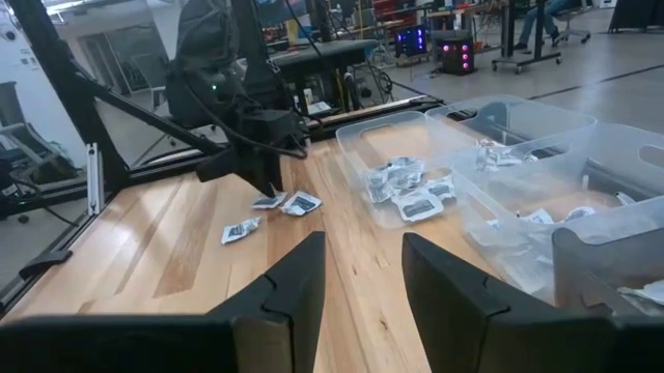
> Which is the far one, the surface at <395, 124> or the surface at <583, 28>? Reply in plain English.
Out of the surface at <395, 124> and the surface at <583, 28>, the one further from the camera is the surface at <583, 28>.
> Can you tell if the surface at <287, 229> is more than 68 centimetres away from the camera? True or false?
False.
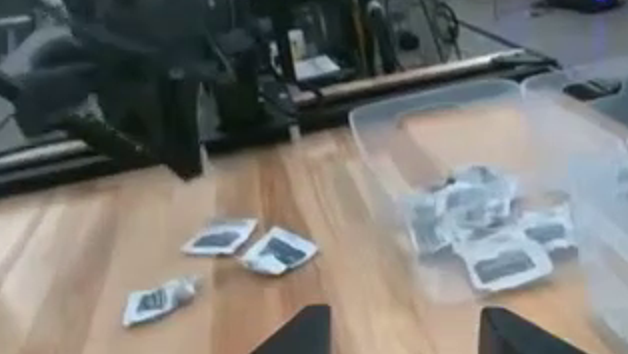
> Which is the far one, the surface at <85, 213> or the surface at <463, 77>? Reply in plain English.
Out of the surface at <85, 213> and the surface at <463, 77>, the one further from the camera is the surface at <463, 77>.
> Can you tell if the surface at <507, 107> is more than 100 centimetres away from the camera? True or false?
False.
